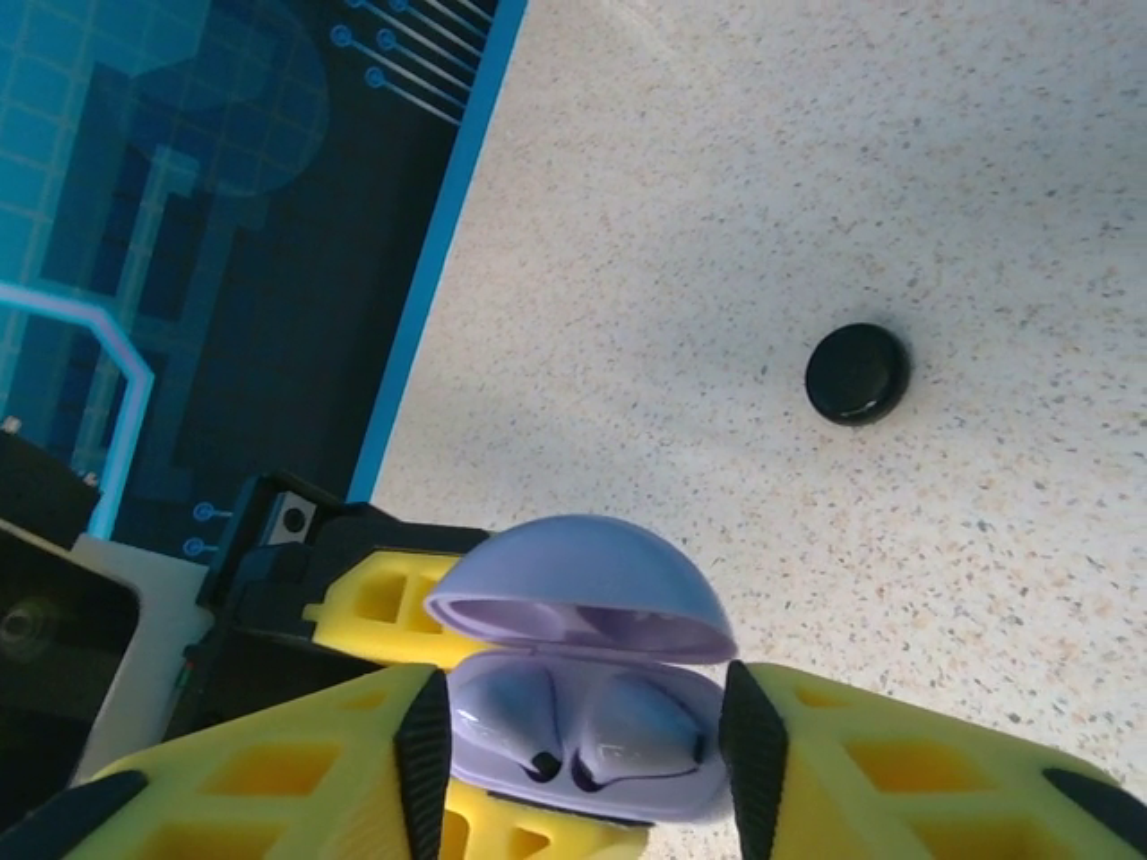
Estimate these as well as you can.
Question: Which way should someone move the small round black case @ 857,373 so it appears centred left-to-right in the photo, with the camera unchanged? Return JSON.
Answer: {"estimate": "left"}

Question: Is the small round black case @ 857,373 too wide for the jaws at an opening of 68 mm? Return JSON.
Answer: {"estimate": false}

